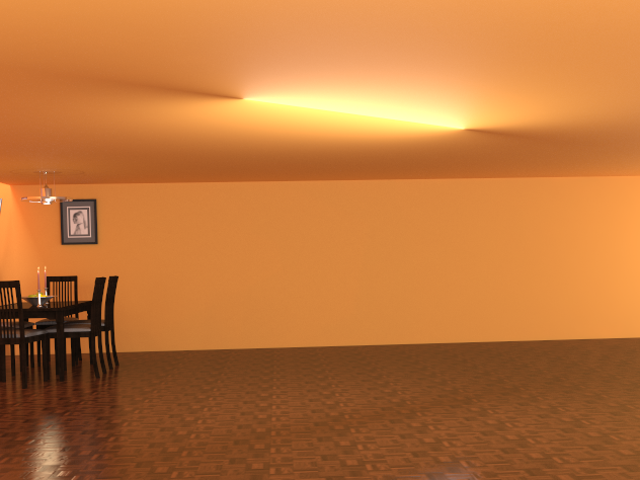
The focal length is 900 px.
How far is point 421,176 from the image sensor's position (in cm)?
907

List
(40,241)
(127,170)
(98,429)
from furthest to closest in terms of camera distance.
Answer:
(40,241)
(127,170)
(98,429)

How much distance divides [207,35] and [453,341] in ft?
21.6

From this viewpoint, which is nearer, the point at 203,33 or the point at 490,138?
the point at 203,33

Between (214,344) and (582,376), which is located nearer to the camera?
(582,376)

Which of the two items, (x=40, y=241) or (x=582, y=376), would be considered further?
(x=40, y=241)

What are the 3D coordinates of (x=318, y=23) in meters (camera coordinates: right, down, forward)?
(0.00, -0.73, 3.11)

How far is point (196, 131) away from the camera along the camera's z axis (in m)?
5.60

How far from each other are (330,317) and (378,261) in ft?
2.50

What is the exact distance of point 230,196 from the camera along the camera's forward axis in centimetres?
926

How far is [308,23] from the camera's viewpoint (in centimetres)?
311

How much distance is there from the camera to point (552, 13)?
9.93 feet

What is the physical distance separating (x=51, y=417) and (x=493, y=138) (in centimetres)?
341

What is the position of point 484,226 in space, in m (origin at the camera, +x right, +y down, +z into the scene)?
(1.72, -0.14, 9.38)

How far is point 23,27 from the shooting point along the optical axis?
3.11 metres

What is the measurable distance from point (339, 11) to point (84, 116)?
2435mm

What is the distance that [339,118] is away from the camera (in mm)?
5215

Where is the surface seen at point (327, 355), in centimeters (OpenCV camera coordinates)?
(7, 109, 837)

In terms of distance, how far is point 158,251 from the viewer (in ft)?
30.2

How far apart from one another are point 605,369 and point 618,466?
3325mm

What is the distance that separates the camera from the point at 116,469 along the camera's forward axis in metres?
3.95

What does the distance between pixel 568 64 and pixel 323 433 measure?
2189 millimetres

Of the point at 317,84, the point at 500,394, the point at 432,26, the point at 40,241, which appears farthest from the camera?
the point at 40,241
